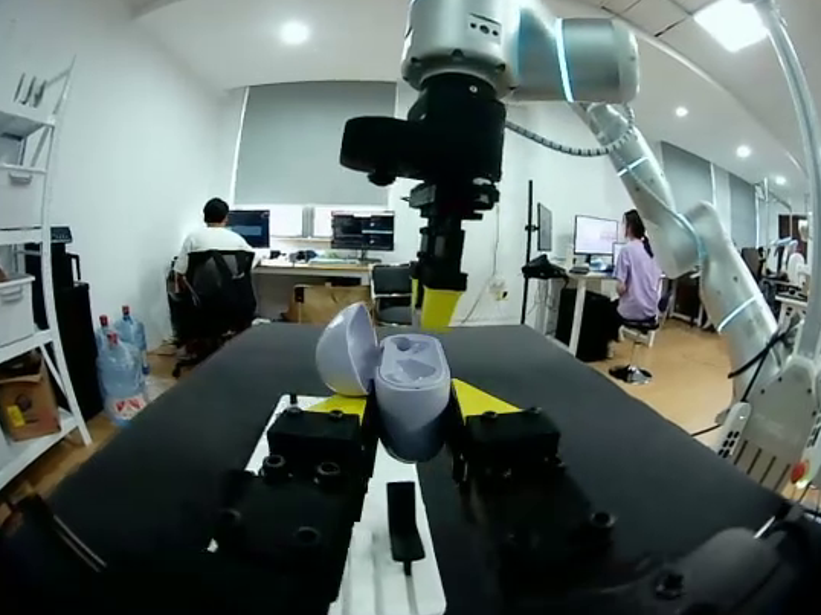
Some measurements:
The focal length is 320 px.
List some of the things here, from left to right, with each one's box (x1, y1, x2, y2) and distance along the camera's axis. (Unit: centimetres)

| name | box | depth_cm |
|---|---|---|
| black office chair | [172, 250, 256, 377] | 156.8 |
| computer monitor | [227, 209, 270, 249] | 265.4 |
| cardboard box | [287, 284, 372, 325] | 157.9 |
| computer monitor | [331, 212, 395, 252] | 281.3 |
| black office chair | [371, 264, 412, 325] | 185.5 |
| computer monitor | [537, 203, 552, 252] | 229.1 |
| white desk | [568, 272, 617, 356] | 228.0 |
| computer monitor | [574, 215, 620, 256] | 260.7 |

